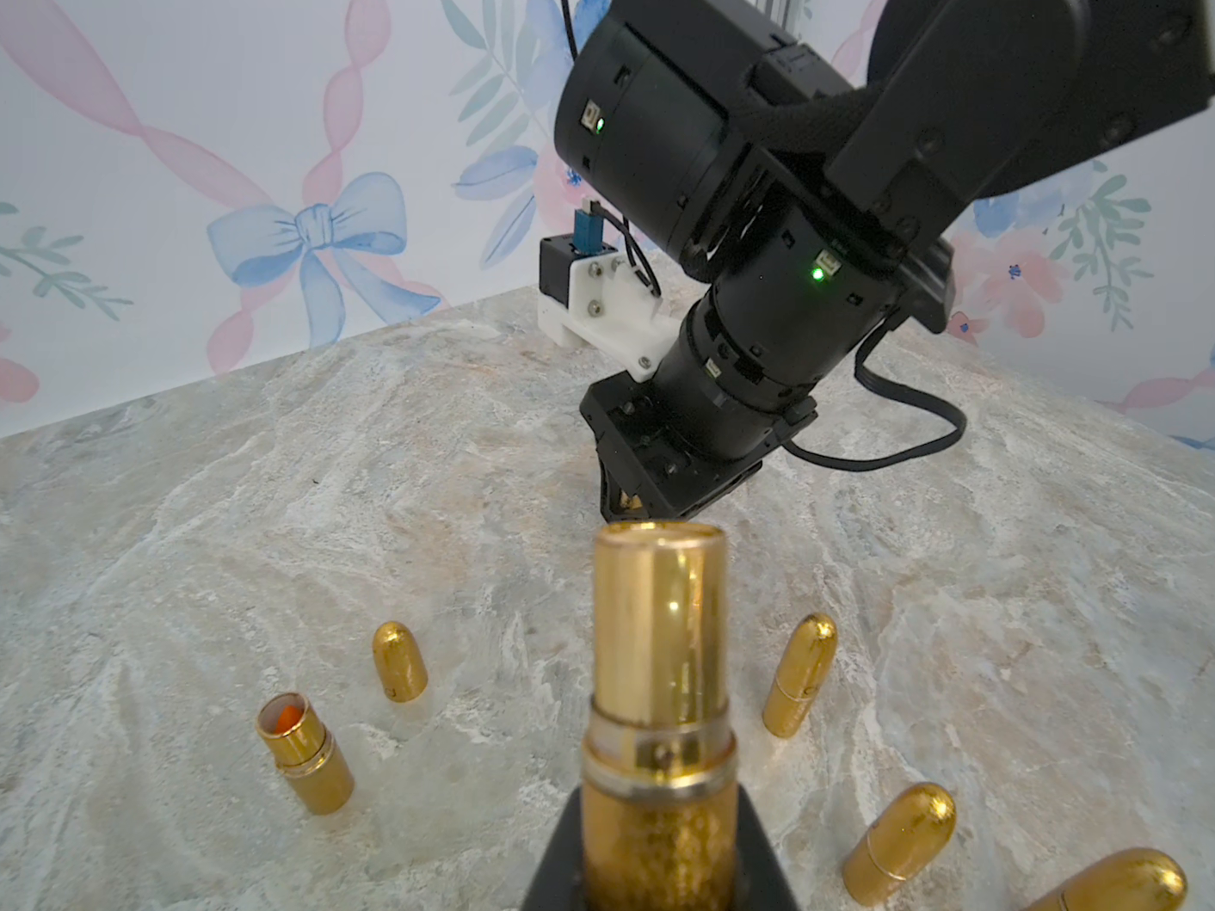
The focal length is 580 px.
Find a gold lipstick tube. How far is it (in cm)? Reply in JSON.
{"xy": [662, 767], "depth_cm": 6.2}
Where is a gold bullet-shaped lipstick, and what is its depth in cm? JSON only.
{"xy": [1126, 893], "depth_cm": 18.4}
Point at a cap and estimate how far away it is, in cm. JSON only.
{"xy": [908, 836], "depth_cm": 19.5}
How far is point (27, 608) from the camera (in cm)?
28.6
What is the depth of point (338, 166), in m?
0.44
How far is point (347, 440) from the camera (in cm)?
39.6
